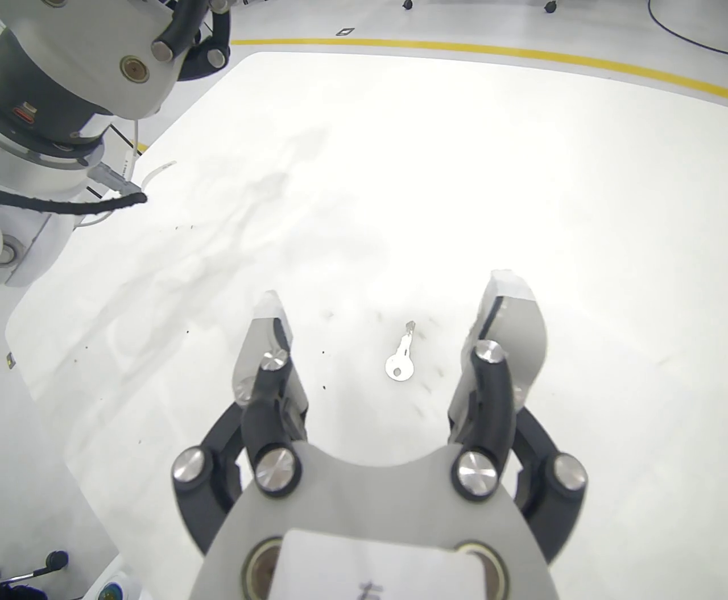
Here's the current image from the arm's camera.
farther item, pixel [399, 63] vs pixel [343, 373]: Pixel [399, 63]
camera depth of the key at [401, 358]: 19 centimeters
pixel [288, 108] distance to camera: 38 centimeters
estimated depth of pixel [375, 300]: 22 centimeters
